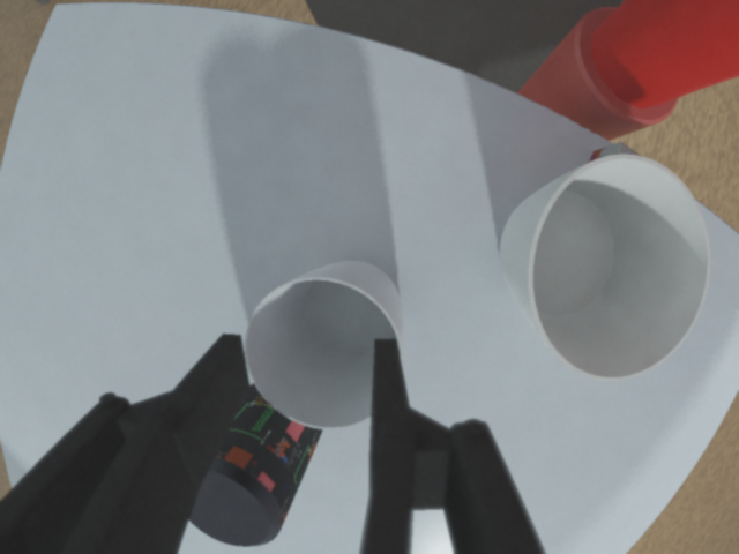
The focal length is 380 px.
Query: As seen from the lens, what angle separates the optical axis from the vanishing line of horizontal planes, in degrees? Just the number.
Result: 79
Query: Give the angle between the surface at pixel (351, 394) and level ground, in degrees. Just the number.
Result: 89
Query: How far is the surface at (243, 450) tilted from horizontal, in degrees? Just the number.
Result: 90
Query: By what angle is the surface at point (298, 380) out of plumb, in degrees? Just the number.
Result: 1
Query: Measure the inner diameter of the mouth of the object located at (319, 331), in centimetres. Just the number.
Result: 6.7
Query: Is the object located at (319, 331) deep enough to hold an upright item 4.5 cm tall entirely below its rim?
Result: yep
